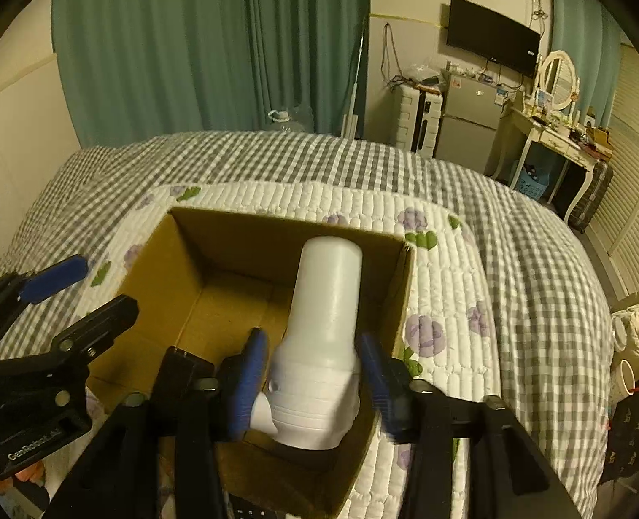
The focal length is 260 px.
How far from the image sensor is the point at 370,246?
187mm

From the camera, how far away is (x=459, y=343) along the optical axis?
230 mm

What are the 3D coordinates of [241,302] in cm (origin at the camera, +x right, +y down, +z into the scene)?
(-8.5, 4.7, 27.3)

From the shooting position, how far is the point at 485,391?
0.192 meters

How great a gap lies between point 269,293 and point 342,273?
0.170 meters

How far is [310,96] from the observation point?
5.994 feet

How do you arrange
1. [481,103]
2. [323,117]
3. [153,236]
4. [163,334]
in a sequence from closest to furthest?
[153,236] < [163,334] < [481,103] < [323,117]

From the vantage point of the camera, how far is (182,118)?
113.9 cm

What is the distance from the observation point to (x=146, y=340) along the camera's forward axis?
204 mm

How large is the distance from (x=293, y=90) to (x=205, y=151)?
178.1 centimetres

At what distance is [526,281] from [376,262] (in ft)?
0.771

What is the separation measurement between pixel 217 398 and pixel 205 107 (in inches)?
67.56

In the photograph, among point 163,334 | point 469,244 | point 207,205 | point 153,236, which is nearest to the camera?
point 153,236

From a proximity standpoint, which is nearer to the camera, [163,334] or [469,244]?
[163,334]

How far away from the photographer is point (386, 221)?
13.07 inches

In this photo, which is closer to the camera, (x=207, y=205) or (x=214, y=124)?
(x=207, y=205)

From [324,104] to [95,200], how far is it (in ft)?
6.350

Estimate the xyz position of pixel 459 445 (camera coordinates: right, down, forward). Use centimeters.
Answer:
(12.9, 16.8, 16.6)

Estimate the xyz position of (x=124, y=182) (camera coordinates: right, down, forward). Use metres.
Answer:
(-0.387, -0.157, 0.395)

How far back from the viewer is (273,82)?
5.795 ft

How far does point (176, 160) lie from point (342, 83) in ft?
5.827

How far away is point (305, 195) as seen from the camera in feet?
1.181
